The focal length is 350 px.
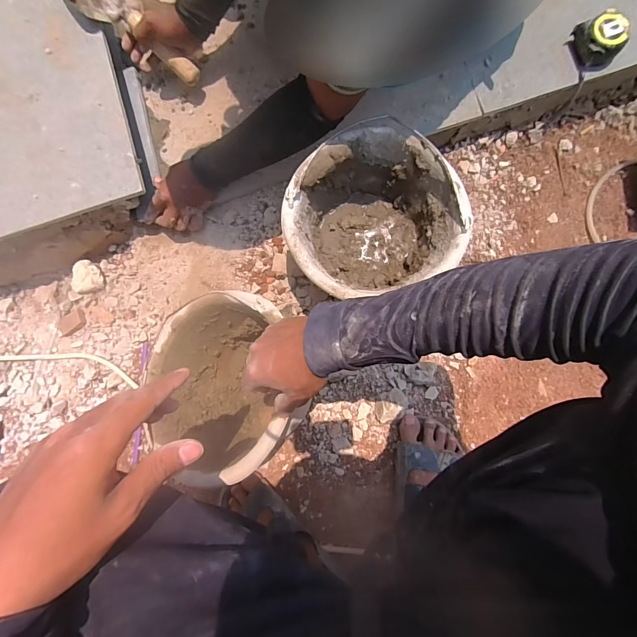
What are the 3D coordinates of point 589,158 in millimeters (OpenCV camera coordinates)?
(561, -331, 702)

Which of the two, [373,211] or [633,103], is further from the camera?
[633,103]

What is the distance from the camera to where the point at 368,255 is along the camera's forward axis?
1.961ft

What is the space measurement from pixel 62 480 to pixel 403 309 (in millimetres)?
240

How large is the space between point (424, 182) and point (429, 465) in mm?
433

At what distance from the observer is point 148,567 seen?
0.246 meters

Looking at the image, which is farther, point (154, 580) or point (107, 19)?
point (107, 19)

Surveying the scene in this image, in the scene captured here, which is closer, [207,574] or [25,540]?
[25,540]

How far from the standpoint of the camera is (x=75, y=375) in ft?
2.336

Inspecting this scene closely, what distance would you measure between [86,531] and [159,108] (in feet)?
2.427

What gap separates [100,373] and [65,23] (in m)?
0.634

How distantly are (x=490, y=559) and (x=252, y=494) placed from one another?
0.446m

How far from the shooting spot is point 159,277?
2.168 ft

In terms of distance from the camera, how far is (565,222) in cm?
68.3

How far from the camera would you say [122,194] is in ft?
1.890

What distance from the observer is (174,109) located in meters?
0.674

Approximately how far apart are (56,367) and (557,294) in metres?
0.855

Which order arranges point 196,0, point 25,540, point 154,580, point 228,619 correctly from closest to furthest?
point 25,540
point 154,580
point 228,619
point 196,0

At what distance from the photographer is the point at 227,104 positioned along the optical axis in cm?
66.3

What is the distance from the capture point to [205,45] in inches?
26.43

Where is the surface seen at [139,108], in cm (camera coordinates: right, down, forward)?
(-34.5, -40.8, 67.1)

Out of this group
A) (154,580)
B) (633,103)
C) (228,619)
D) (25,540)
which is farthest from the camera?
(633,103)

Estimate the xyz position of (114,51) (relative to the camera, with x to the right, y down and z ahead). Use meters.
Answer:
(-0.398, -0.523, 0.675)
